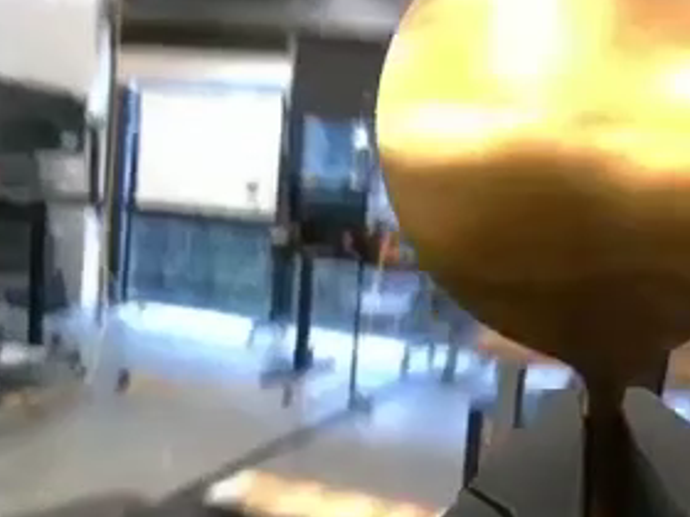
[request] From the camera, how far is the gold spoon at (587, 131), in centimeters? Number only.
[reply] 8.0
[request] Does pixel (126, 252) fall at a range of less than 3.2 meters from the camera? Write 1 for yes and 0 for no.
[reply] 0
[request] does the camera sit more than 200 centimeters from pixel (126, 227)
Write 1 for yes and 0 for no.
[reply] 1
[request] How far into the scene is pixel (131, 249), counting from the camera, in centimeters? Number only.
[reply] 523.9
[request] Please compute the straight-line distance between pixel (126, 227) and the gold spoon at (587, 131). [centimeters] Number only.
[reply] 533.1
